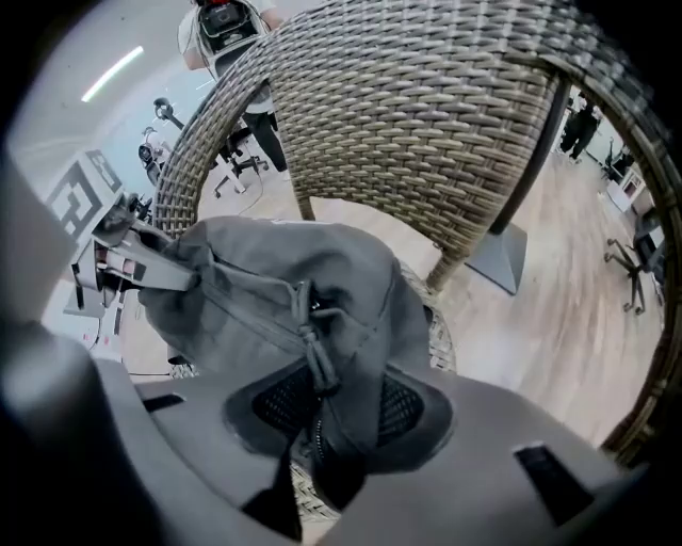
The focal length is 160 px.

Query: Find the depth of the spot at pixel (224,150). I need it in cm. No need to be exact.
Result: ~102 cm
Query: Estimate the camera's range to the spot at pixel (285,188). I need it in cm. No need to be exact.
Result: ~117 cm
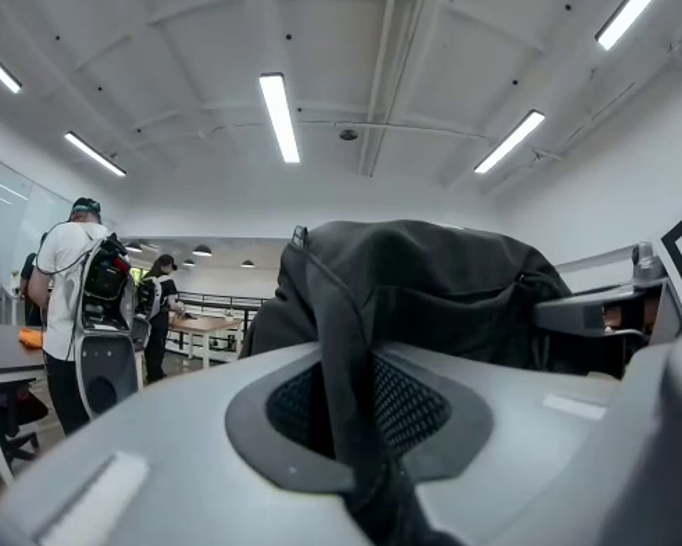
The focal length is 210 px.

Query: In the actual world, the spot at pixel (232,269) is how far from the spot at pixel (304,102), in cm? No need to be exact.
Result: ~454 cm
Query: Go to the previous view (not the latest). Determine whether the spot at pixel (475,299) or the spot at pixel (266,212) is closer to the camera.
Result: The spot at pixel (475,299)
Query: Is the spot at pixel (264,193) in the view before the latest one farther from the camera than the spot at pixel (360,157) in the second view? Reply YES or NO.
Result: NO
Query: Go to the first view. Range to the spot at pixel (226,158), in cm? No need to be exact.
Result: ~107 cm
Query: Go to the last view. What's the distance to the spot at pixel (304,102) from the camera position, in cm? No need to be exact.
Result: ~219 cm
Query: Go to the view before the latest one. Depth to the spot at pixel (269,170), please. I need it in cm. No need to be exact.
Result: ~137 cm
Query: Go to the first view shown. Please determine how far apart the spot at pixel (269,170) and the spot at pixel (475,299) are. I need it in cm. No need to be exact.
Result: ~191 cm
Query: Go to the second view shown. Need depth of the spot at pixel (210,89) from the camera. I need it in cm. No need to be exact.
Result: ~188 cm
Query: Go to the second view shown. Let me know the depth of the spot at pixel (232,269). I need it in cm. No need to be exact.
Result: ~537 cm
